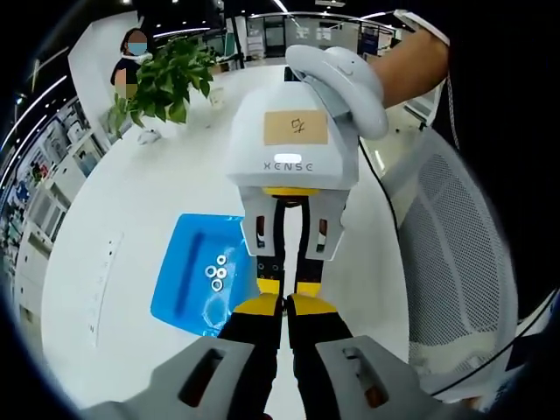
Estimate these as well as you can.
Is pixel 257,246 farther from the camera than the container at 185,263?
no
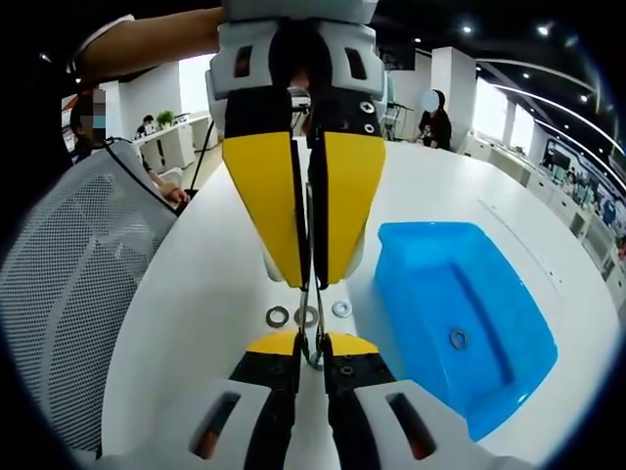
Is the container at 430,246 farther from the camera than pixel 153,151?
no
